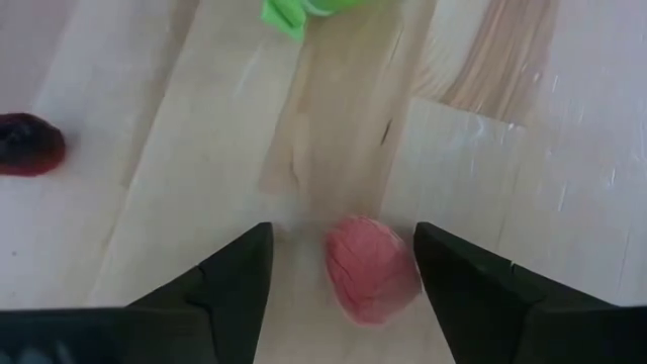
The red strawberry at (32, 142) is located 11 cm from the end effector's fingertips.
